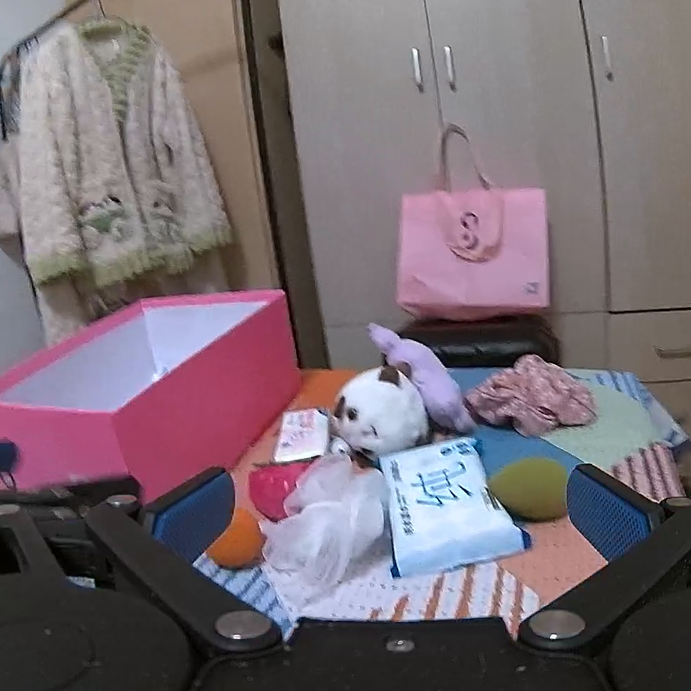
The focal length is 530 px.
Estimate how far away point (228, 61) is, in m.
1.239
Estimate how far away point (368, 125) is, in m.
1.143
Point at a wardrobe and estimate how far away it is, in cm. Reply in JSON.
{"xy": [536, 5], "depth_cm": 97.2}
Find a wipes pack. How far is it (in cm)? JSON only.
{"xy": [445, 516], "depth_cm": 32.3}
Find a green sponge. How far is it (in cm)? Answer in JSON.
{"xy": [528, 487], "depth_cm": 32.0}
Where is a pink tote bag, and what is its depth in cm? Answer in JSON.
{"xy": [472, 249], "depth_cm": 108.4}
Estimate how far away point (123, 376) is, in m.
0.564
